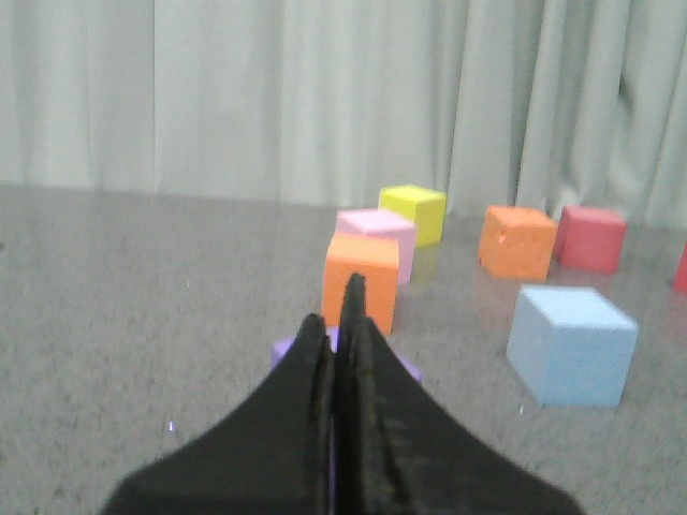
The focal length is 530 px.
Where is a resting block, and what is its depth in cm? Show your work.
Position in the image: (519, 235)
Endpoints: (481, 236), (552, 249)
Size in the image = √((552 − 481)² + (249 − 236)²) = 72 px
Physical size ≈ 7.8 cm
Depth = focal length × physical size / size in the image = 530 × 7.8 / 72 = 57.4 cm
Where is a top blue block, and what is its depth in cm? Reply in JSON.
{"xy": [566, 306], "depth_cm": 37.1}
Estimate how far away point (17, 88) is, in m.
0.73
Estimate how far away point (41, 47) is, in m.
0.71
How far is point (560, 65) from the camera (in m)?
0.77
